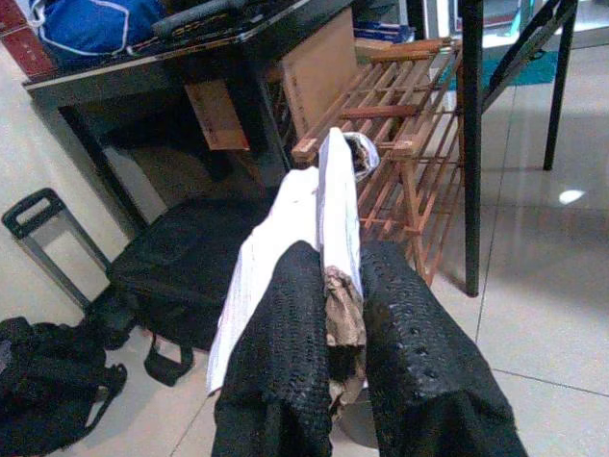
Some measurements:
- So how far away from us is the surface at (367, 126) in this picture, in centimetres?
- 79.6 cm or so.
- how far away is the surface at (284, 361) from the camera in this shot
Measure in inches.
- Looks like 2.4 in.
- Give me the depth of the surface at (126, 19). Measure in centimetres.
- The depth is 86.1 cm.
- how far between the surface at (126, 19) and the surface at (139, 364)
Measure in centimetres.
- About 86.0 cm apart.
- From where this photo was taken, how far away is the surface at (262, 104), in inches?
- Close to 29.7 in.
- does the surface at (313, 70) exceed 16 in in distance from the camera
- Yes
